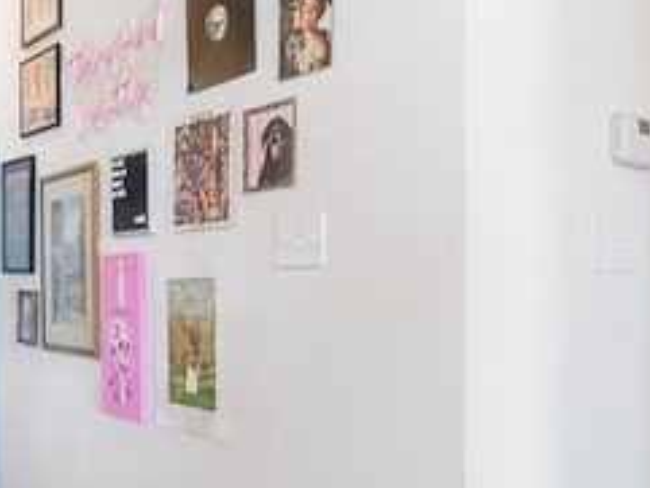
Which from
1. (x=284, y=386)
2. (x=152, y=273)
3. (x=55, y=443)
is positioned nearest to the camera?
(x=284, y=386)

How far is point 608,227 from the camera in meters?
1.68

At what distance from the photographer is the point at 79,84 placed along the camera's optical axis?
2.66 metres

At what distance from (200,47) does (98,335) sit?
969 millimetres

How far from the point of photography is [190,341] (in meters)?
2.04

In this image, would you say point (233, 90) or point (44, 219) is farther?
point (44, 219)

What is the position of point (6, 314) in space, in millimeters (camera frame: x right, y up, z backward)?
(-1253, -282, -3112)

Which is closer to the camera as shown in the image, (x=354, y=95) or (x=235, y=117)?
(x=354, y=95)

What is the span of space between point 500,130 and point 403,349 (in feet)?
1.43

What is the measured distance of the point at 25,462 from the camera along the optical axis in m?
2.92

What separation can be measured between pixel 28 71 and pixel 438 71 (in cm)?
209

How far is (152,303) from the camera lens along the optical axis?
221 centimetres

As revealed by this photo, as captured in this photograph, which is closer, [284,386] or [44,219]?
[284,386]

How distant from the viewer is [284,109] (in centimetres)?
175

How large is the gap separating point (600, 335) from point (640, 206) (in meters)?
0.33

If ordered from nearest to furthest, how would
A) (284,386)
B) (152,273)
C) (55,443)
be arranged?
(284,386)
(152,273)
(55,443)

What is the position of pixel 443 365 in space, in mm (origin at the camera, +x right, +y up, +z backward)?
(209, -216, -1381)

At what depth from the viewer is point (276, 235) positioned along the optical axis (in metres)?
1.75

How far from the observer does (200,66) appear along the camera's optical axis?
6.65ft

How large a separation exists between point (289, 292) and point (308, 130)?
35cm

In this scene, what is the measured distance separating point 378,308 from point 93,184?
1356 mm

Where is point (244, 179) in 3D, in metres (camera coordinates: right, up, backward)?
(-0.19, 0.15, -1.87)

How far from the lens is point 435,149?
55.7 inches
